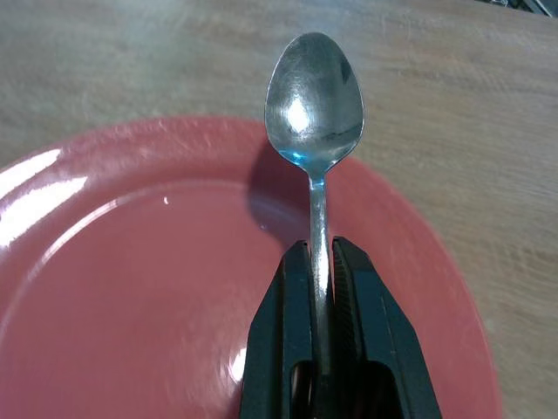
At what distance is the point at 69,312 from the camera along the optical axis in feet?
0.40

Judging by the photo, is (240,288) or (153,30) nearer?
(240,288)

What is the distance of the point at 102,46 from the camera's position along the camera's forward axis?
0.24m

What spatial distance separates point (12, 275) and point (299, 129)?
11.5 cm

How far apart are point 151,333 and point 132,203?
2.33 inches

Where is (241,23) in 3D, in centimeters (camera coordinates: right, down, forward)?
(-3.2, -15.1, 29.5)

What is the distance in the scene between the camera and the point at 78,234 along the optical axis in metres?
0.14

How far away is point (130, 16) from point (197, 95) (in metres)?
0.11

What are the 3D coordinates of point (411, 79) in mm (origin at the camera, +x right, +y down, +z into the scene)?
(104, -99, 280)

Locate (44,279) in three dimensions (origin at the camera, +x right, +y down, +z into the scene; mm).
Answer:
(-86, 28, 129)

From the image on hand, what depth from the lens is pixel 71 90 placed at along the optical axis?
0.21 m

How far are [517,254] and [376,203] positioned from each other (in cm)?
8.2

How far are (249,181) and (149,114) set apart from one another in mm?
85

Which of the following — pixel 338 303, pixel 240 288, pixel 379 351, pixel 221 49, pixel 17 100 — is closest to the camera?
pixel 379 351

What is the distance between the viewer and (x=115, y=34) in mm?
256

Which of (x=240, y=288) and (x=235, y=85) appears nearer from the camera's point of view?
(x=240, y=288)

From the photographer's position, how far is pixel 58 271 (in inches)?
5.19

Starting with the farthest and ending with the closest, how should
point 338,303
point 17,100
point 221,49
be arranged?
point 221,49
point 17,100
point 338,303

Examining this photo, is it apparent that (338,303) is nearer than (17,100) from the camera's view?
Yes

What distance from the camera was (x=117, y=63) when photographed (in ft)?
0.77

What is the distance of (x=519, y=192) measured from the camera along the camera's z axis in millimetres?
208

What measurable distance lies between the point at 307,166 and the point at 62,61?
7.74 inches

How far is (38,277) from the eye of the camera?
0.13m
